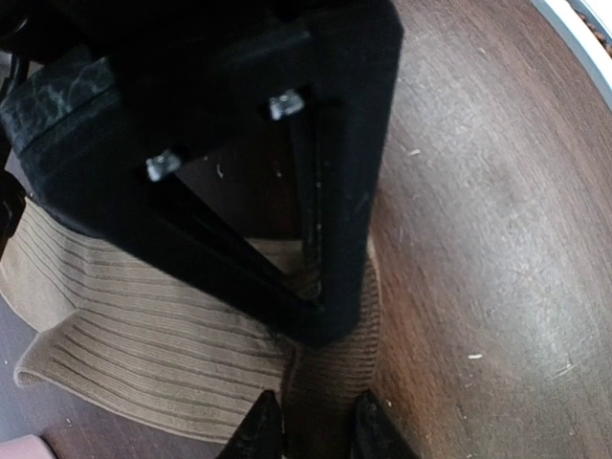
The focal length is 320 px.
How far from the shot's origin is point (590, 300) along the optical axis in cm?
7.4

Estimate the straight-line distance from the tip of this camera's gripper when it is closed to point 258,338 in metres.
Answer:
0.03

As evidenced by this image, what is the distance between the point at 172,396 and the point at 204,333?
3.5cm

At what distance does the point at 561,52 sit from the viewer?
7.6 cm

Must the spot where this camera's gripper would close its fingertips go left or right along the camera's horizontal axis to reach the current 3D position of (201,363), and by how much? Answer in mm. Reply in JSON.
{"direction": "left", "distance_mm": 43}

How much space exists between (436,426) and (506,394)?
25mm

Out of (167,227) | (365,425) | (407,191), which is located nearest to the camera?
(167,227)

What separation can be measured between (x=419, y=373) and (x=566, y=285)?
0.177 ft

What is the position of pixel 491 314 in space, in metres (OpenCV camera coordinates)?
(0.053, 0.022, 0.084)

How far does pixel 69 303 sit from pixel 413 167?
0.18 m

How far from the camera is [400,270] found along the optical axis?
0.09m

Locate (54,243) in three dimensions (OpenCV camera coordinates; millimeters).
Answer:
(-148, 2, 143)

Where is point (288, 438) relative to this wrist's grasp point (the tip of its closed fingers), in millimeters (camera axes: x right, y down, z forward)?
(-10, 15, 3)

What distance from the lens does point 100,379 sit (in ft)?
0.40

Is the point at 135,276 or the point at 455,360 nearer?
the point at 455,360

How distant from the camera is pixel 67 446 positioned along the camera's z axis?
5.89 inches

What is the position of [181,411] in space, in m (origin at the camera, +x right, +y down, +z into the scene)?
(-0.054, 0.070, 0.111)

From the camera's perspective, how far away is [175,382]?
0.11 metres

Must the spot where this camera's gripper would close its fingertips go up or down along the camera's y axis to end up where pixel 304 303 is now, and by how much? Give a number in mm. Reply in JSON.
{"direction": "up", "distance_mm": 38}

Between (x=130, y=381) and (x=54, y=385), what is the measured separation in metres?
0.10

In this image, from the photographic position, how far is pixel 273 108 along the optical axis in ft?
0.15

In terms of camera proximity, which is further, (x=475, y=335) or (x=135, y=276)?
(x=135, y=276)

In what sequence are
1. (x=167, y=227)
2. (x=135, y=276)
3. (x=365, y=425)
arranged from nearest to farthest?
(x=167, y=227)
(x=365, y=425)
(x=135, y=276)

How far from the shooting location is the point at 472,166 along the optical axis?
0.284 feet

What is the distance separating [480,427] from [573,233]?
0.07 metres

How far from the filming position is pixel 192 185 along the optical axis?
0.11m
